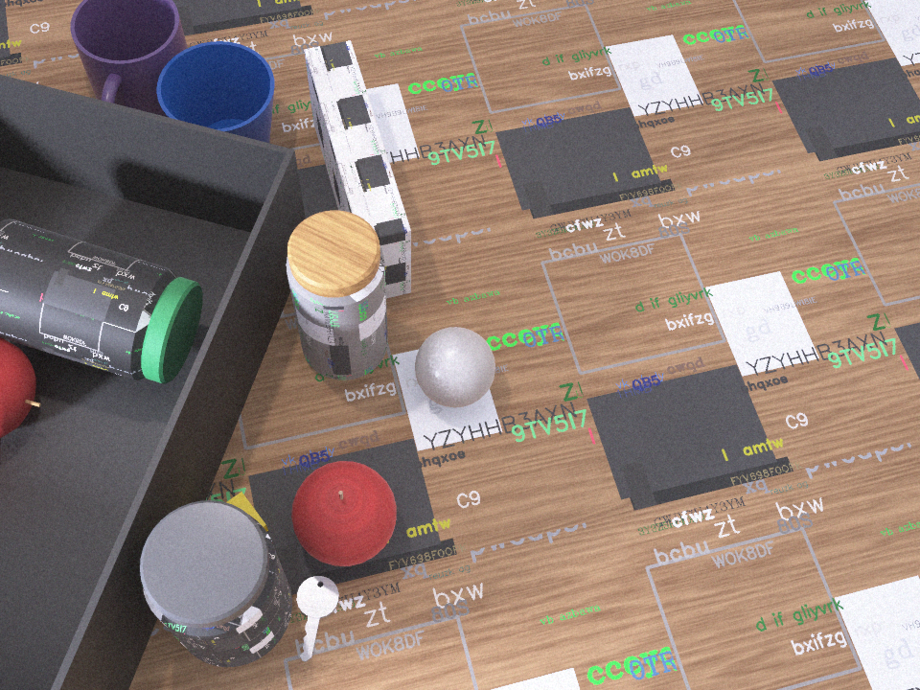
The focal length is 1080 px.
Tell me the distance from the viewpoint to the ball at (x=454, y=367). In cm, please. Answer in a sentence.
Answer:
The image puts the ball at (x=454, y=367) at a depth of 73.0 cm.
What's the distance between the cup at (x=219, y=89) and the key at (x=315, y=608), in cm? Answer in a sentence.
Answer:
The cup at (x=219, y=89) and the key at (x=315, y=608) sit about 41.4 cm from each other.
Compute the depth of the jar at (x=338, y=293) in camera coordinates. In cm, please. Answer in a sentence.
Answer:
The jar at (x=338, y=293) appears at a camera distance of 66.8 cm.
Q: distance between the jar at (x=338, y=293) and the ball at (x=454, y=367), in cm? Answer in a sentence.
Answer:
Going straight from the jar at (x=338, y=293) to the ball at (x=454, y=367) covers 10.6 cm.
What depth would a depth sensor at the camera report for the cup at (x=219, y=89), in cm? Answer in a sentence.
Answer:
From the viewpoint of this photo, the cup at (x=219, y=89) is 85.3 cm away.
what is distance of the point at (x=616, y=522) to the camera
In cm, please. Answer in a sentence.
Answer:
The distance between the lens and the point at (x=616, y=522) is 74.2 cm.
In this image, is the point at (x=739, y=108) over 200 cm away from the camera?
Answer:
no
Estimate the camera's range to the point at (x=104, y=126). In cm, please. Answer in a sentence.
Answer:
The point at (x=104, y=126) is at a depth of 75.6 cm.
